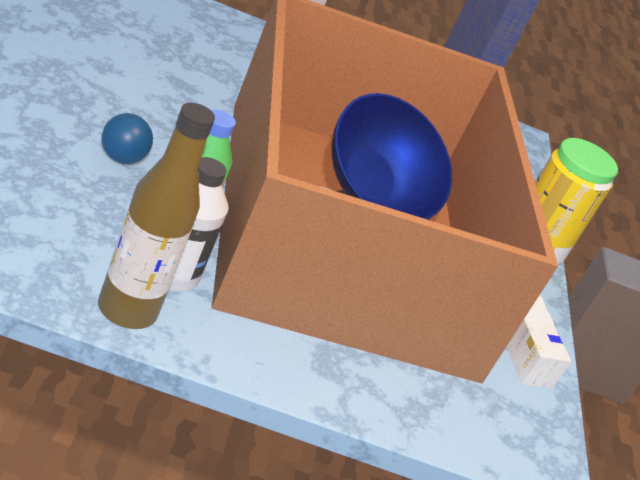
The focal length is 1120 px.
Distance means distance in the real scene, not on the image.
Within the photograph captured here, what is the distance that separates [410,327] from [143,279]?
0.28 meters

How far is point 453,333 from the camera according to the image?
3.758 ft

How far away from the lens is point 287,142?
1.41m

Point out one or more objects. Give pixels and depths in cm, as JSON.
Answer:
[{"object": "jar", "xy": [573, 190], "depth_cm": 134.6}, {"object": "ball", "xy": [127, 138], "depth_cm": 122.0}]

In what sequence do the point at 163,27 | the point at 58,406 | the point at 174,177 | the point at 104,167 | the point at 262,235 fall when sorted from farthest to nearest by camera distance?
the point at 58,406 > the point at 163,27 > the point at 104,167 > the point at 262,235 > the point at 174,177

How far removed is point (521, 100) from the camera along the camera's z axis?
378.6 centimetres

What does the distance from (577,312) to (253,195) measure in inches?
64.98

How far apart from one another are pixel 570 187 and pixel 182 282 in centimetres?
50.3

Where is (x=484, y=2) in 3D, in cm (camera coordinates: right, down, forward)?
(40.0, -57.7, 273.0)

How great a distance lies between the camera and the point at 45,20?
56.46 inches

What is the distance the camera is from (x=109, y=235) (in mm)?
1154

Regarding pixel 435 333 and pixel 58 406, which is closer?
pixel 435 333

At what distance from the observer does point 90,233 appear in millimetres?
1146

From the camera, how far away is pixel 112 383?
7.014 feet

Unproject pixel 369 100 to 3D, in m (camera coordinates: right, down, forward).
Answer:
(0.056, -0.158, 1.272)

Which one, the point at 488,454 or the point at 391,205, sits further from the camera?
the point at 391,205

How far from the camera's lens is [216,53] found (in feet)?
5.02

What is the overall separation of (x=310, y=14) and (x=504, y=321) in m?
0.46
